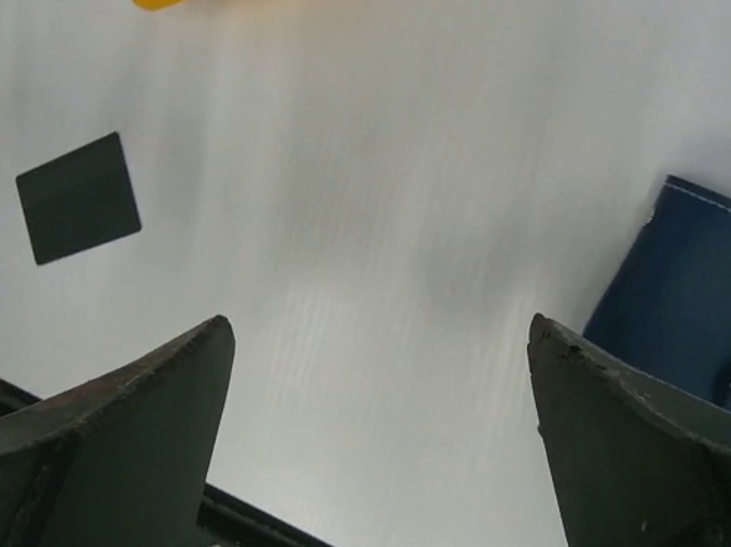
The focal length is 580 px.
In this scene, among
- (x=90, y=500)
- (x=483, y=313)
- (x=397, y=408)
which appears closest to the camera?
(x=90, y=500)

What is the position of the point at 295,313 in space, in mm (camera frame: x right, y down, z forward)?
(-32, 18, 267)

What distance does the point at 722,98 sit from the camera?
0.184m

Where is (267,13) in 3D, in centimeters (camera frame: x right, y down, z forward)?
(-4.4, -11.6, 25.5)

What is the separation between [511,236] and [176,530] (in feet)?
0.511

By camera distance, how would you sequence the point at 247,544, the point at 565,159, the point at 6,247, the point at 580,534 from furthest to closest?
1. the point at 6,247
2. the point at 247,544
3. the point at 565,159
4. the point at 580,534

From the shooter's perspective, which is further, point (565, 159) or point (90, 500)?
point (565, 159)

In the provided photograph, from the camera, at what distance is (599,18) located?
7.76 inches

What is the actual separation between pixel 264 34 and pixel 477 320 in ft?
0.516

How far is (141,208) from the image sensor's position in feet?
0.982

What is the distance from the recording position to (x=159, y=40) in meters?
0.282

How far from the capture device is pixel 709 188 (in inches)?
7.43

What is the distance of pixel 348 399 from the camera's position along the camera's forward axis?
10.26 inches

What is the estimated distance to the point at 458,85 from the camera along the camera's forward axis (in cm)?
22.2

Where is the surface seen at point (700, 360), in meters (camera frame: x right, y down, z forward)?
(0.110, 0.029, 0.183)

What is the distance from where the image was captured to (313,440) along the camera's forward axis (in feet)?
0.890

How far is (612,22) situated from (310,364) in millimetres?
187

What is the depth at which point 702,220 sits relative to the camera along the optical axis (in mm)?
178

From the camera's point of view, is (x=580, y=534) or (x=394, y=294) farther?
(x=394, y=294)

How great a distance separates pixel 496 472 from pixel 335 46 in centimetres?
19.1

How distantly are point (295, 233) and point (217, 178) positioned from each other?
0.164 ft

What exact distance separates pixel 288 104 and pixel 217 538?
22.1 centimetres
